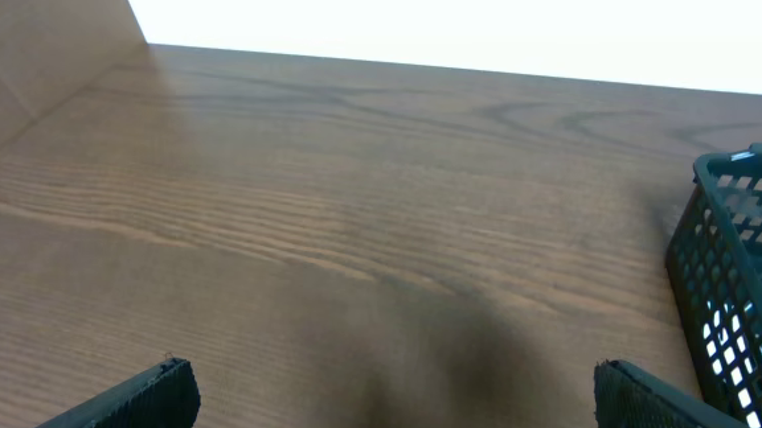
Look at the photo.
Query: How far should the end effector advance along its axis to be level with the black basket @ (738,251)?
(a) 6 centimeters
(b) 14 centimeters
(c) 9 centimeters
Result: (b) 14 centimeters
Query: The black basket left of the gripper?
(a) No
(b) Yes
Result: (a) No
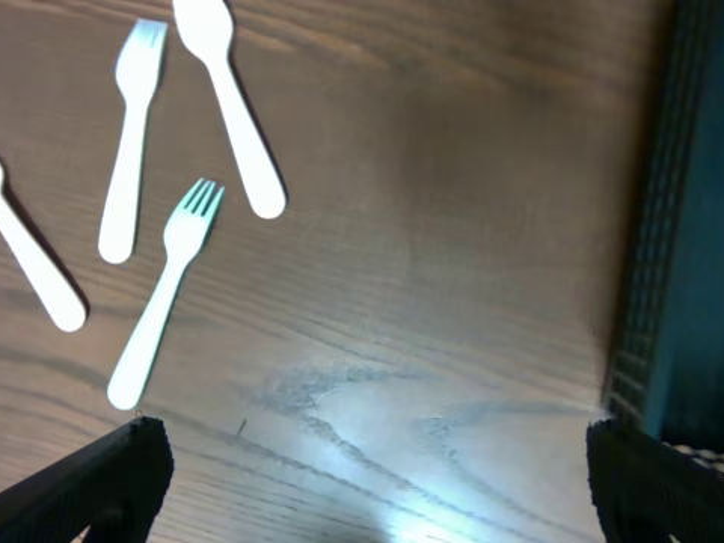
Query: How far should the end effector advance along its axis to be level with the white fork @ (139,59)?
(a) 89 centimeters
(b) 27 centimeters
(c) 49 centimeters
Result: (b) 27 centimeters
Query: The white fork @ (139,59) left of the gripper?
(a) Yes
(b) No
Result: (a) Yes
